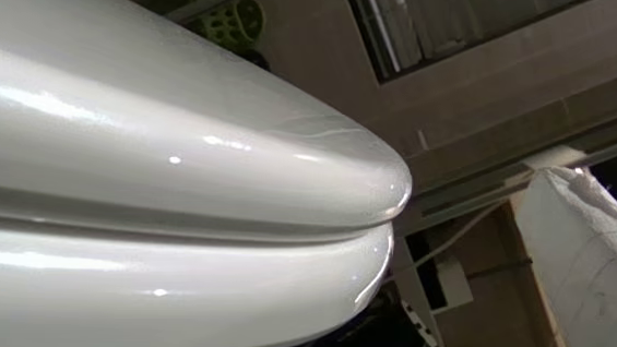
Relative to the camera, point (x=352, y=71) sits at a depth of 61in.
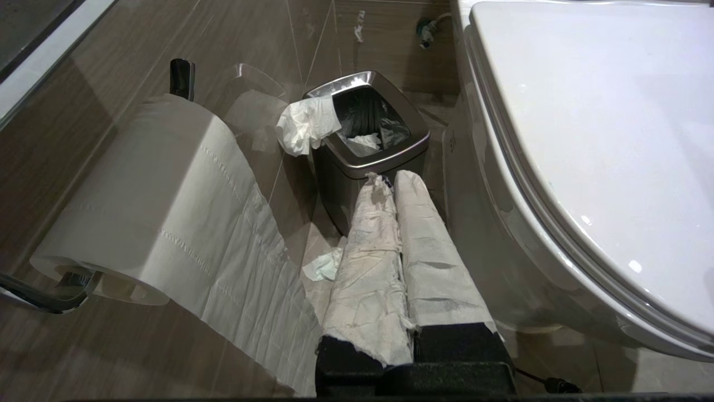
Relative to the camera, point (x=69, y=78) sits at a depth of 8in.
